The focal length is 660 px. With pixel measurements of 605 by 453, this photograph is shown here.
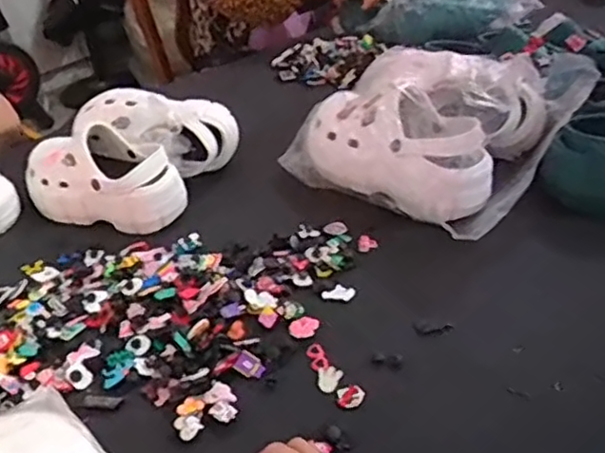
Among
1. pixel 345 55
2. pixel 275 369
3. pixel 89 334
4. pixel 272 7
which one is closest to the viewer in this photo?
pixel 275 369

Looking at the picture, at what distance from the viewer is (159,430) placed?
569mm

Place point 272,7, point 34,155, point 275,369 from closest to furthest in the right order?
point 275,369 → point 34,155 → point 272,7

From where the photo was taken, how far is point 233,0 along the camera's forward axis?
130.3cm

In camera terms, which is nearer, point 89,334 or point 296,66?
point 89,334

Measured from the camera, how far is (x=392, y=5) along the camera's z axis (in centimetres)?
123.6

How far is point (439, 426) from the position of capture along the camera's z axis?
76.2 cm

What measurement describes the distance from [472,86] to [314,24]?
94.3cm

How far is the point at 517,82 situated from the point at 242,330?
46.7 cm

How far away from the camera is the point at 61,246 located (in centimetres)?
82.0

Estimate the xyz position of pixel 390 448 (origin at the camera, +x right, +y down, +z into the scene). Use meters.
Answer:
(0.101, 0.258, 0.765)

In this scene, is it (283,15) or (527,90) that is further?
(283,15)

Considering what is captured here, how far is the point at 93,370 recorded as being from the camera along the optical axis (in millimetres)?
632

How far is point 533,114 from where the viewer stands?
88.5 cm

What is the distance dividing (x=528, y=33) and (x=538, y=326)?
466 mm

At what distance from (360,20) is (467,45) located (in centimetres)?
31.2

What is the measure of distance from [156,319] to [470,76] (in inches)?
18.08

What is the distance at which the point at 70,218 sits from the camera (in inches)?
33.68

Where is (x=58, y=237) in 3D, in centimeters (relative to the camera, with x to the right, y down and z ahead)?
(-31.7, 1.5, 83.7)

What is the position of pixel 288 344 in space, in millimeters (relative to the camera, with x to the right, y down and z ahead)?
(-14, 116, 644)

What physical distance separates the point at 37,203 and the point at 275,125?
0.539 meters

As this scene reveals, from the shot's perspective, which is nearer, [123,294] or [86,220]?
[123,294]

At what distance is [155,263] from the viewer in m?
0.775
